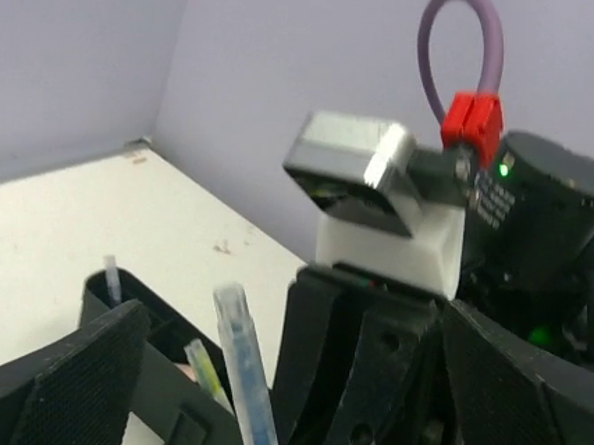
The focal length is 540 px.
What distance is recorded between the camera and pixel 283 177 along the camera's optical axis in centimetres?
89.0

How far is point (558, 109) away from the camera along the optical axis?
2.137 ft

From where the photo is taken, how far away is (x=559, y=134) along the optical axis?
2.159 ft

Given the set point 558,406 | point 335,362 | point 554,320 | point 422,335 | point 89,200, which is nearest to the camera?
point 558,406

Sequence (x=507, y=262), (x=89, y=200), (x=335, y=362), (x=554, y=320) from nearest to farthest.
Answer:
(x=335, y=362)
(x=507, y=262)
(x=554, y=320)
(x=89, y=200)

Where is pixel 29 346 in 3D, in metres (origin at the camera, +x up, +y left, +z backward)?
(-0.127, 0.272, -0.555)

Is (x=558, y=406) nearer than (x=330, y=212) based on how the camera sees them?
Yes

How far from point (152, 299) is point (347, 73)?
43.7cm

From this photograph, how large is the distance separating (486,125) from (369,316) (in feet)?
0.23

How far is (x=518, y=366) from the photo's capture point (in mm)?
94

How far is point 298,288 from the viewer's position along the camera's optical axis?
0.20 m

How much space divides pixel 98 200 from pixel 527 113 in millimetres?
596

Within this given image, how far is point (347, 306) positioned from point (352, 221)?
0.101 ft

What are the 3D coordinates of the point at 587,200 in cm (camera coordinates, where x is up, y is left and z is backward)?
(0.9, -11.7, -21.4)

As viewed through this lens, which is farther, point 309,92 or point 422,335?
point 309,92

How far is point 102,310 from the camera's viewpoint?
19.96 inches

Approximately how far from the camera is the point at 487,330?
11.6cm

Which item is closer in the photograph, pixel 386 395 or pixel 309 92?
pixel 386 395

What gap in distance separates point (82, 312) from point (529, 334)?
418 mm

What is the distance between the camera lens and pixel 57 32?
0.74 meters

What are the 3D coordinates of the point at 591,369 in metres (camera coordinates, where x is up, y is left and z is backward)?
(-0.070, -0.141, -0.249)

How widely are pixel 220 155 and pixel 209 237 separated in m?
0.19

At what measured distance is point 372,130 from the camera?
17.2 cm
